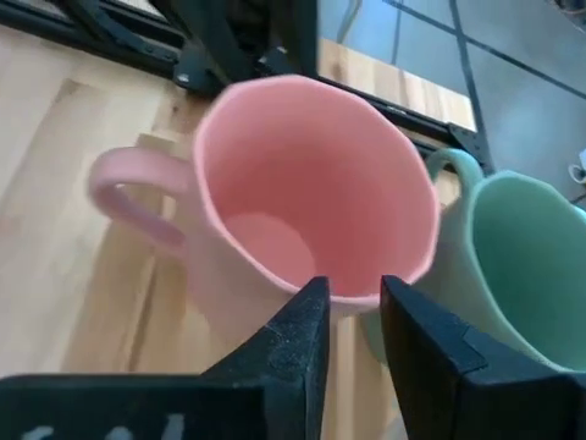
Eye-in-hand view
- Which has the larger depth value, the pink mug @ (298,183) or the point at (581,158)?
- The point at (581,158)
- What is the depth value of the point at (491,115)?
- Approx. 2.32 m
- Measure how far the point at (567,133) and the pink mug @ (298,183) are from each other.
- Approx. 3.07 m
- Which has the lower depth value, the point at (567,133) or the point at (39,75)?
- The point at (39,75)
- Which is nearer to us in this shot, the point at (255,358) or the point at (537,76)?
- The point at (255,358)
